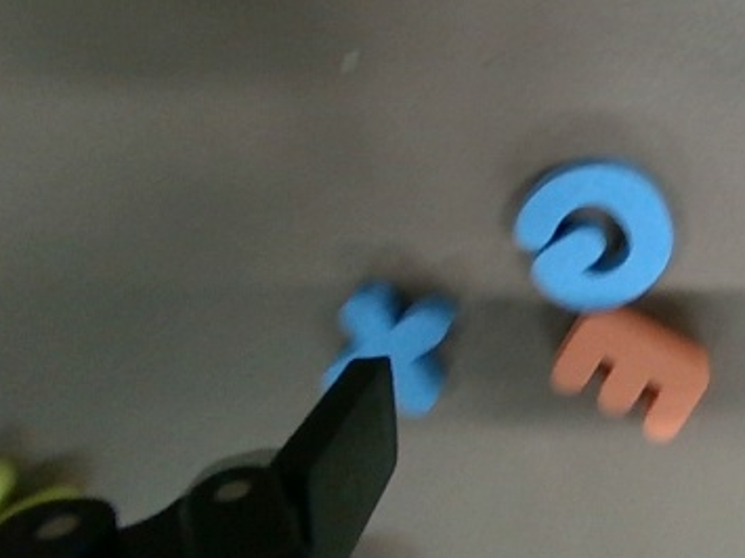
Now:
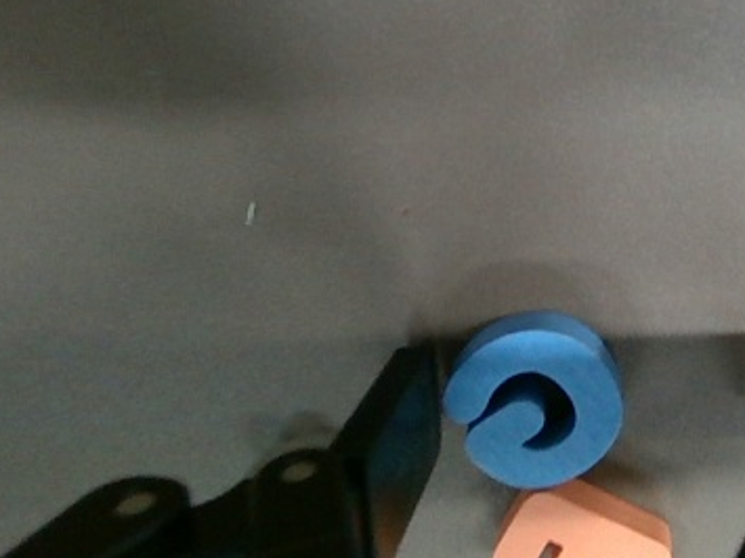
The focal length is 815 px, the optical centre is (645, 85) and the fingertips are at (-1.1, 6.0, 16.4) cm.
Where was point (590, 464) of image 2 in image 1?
[642, 290]
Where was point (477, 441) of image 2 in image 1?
[542, 268]
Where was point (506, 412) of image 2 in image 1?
[570, 240]
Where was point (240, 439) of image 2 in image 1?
[328, 268]
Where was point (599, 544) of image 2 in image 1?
[646, 363]
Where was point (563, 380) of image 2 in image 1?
[621, 214]
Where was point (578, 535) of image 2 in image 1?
[628, 354]
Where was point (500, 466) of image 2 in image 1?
[561, 292]
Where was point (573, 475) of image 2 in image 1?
[627, 300]
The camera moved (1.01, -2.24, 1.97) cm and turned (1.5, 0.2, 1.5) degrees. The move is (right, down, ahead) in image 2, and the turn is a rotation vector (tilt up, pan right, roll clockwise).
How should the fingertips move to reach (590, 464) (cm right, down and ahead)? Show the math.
Match in image 1: (642, 290)
Lens distortion: small
Without the rotation = (642, 290) rotated by (-1.5, -0.2, -1.5) degrees = (645, 313)
Shift in y = 313 - 464 = -151 px
Pixels from centre = 313 - 85 = 228 px
Depth = (focal length * move down - pixels from centre * move ahead) / shift = (815 * (-2.24) - 228 * 1.97) / (-151) = (-1825.6 - 449.16) / (-151) = -2274.76 / (-151) = 15.1 cm
Right of the camera = (x - centre x) * depth / focal length = (590 - 645) * 15.1 / 815 = -1.0 cm
Down from the camera = (y - centre y) * depth / focal length = (464 - 85) * 15.1 / 815 = 7.0 cm
From the fingertips = (right, down, depth) - fingertips = (-1.0, 7.0, 15.1) - (-1.1, 6.0, 16.4) = (0.1, 1.0, -1.3) cm
Between the fingers? yes
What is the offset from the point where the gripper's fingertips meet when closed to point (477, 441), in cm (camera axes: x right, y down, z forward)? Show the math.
Match in image 1: (542, 268)
Lens distortion: small
Without the rotation = (542, 268) rotated by (-1.5, -0.2, -1.5) degrees = (544, 293)
Shift in y = 293 - 441 = -148 px
Pixels from centre = 293 - 85 = 208 px
Depth = (focal length * move down - pixels from centre * move ahead) / shift = (815 * (-2.24) - 208 * 1.97) / (-148) = (-1825.6 - 409.76) / (-148) = -2235.36 / (-148) = 15.1 cm
Right of the camera = (x - centre x) * depth / focal length = (477 - 645) * 15.1 / 815 = -3.1 cm
Down from the camera = (y - centre y) * depth / focal length = (441 - 85) * 15.1 / 815 = 6.6 cm
From the fingertips = (right, down, depth) - fingertips = (-3.1, 6.6, 15.1) - (-1.1, 6.0, 16.4) = (-2.0, 0.6, -1.3) cm
Between the fingers? maybe
